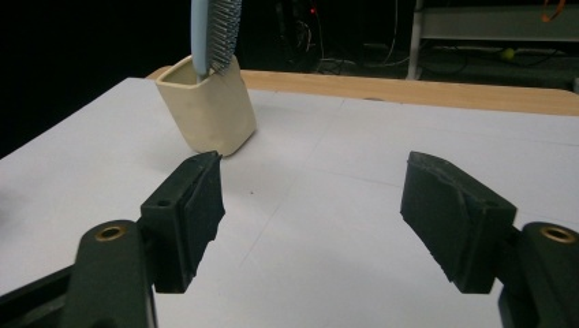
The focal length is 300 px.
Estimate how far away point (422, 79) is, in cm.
168.1
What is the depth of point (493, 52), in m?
1.700
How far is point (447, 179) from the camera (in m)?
0.080
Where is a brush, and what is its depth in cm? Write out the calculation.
Position in the image: (216, 14)
Edge pixels: (191, 41), (235, 41)
Size in the image = 235 - 191 = 44 px
Physical size ≈ 4.3 cm
Depth = focal length × physical size / size in the image = 300 × 4.3 / 44 = 29.3 cm
